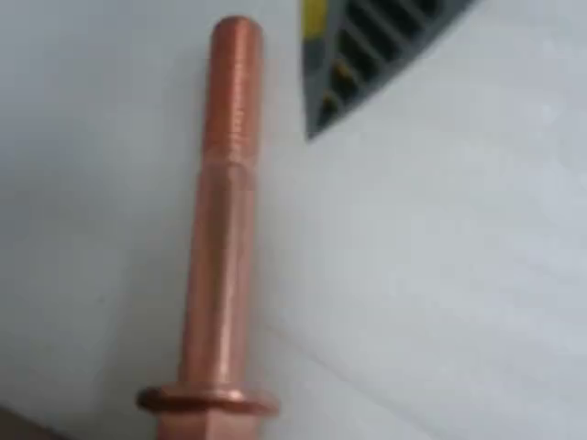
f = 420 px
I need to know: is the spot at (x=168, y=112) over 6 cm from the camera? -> yep
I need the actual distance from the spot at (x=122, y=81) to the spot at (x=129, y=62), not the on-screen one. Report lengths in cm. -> 0.6
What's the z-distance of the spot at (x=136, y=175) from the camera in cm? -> 13.3
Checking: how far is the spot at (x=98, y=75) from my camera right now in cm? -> 12.6
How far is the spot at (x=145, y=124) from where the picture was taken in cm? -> 12.9
